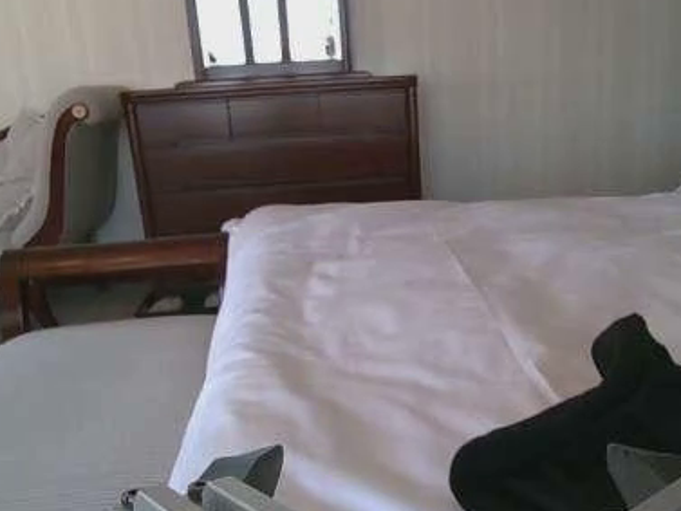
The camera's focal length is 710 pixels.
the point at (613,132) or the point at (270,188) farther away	the point at (613,132)
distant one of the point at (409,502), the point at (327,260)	the point at (327,260)
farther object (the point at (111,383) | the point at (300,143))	the point at (300,143)
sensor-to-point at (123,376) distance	1163 millimeters
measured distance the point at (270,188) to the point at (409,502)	2539 millimeters
